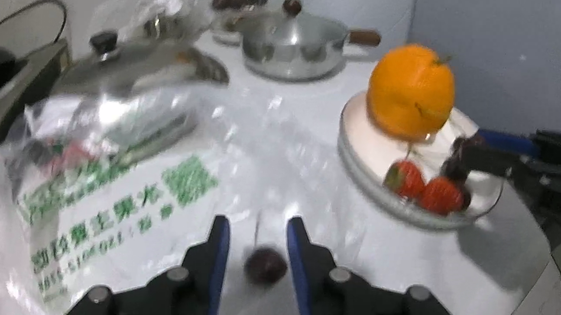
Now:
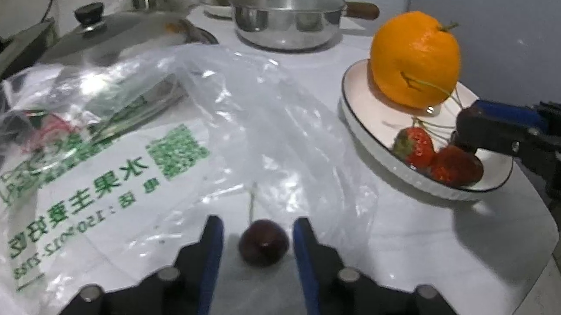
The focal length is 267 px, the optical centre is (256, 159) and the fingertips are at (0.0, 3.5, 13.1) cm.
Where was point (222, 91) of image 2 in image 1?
[231, 125]
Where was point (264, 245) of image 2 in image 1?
[267, 266]
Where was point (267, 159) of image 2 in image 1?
[270, 190]
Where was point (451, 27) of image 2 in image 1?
[446, 59]
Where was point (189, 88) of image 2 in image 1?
[201, 119]
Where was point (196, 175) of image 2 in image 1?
[207, 204]
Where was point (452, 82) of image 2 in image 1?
[446, 113]
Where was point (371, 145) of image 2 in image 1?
[366, 176]
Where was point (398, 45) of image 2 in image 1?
[394, 79]
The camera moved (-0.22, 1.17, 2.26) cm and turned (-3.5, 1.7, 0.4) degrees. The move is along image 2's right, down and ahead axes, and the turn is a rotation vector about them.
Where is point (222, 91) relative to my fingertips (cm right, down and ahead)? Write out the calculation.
Same point in image 1: (231, 125)
Lens distortion: too large to triangulate
Depth ≈ 19.2 cm
Right of the camera = (x - centre x) × depth / focal length = (222 - 256) × 19.2 / 267 = -2.4 cm
Down from the camera = (y - centre y) × depth / focal length = (91 - 159) × 19.2 / 267 = -4.9 cm
Offset = (right, down, depth) - fingertips = (-2.4, -4.9, 19.2) - (0.0, 3.5, 13.1) = (-2.4, -8.4, 6.1) cm
Between the fingers? no
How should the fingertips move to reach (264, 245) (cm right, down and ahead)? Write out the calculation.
Same point in image 1: (267, 266)
Lens distortion: small
Without the rotation = (267, 266) rotated by (3.5, -1.7, -0.4) degrees = (260, 247)
Disparity in x = 260 - 264 = -4 px, too small to triangulate
Depth ≈ 13.4 cm
Right of the camera ≈ 0.4 cm
Down from the camera ≈ 4.5 cm
Offset = (right, down, depth) - fingertips = (0.4, 4.5, 13.4) - (0.0, 3.5, 13.1) = (0.4, 1.0, 0.3) cm
Between the fingers? maybe
